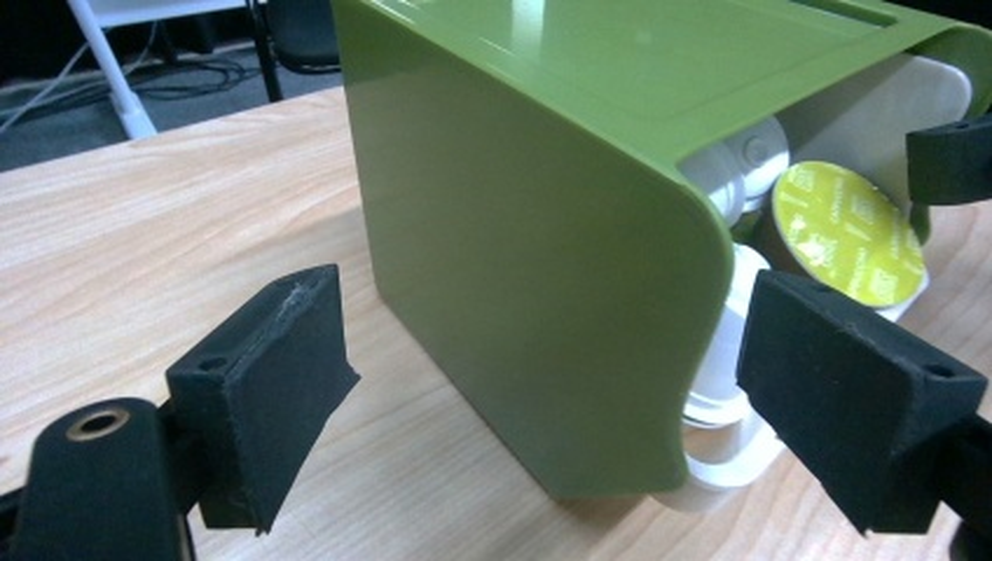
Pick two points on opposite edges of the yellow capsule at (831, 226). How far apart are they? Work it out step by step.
True span: about 5.6 cm
Endpoints: (770, 198), (926, 271)
Span in pixels = sqrt((926 - 770)^2 + (271 - 198)^2) = 172 px
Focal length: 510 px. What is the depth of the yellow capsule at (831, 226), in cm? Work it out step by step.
Distance = focal length * true span / span in pixels = 510 * 5.6 / 172 = 16.6 cm
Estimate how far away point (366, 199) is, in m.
0.192
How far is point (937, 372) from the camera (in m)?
0.065
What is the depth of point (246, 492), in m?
0.067
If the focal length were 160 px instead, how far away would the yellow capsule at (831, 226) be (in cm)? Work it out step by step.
Distance = focal length * true span / span in pixels = 160 * 5.6 / 172 = 5.2 cm
